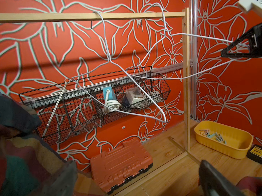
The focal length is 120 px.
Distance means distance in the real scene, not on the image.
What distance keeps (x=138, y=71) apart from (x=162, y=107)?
0.306 metres

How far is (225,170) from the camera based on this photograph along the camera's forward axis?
497 mm

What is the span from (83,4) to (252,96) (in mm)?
904

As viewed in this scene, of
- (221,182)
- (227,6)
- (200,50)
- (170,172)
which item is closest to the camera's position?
(221,182)

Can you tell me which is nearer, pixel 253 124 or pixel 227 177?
pixel 227 177

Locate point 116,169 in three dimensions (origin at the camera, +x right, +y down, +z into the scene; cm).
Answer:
(-6.4, 29.7, 53.7)

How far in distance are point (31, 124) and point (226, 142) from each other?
0.814 meters

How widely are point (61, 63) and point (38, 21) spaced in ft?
0.811

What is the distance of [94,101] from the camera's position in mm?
570

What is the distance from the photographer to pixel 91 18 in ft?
0.960

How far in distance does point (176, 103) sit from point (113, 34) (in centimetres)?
60.3

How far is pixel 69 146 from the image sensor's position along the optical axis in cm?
58.6

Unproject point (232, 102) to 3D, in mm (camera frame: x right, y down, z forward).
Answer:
(615, 25, 699)

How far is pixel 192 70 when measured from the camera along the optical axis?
845mm

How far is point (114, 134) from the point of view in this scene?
68.0 cm

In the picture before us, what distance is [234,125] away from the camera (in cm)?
71.8

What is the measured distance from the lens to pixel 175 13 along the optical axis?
0.385 m

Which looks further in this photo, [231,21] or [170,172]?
[231,21]

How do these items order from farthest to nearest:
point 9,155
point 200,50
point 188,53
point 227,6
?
point 200,50 → point 227,6 → point 188,53 → point 9,155

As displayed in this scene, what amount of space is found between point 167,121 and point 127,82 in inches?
17.12

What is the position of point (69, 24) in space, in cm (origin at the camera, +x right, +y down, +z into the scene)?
(-23.5, -26.4, 48.0)

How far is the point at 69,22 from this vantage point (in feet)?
1.572
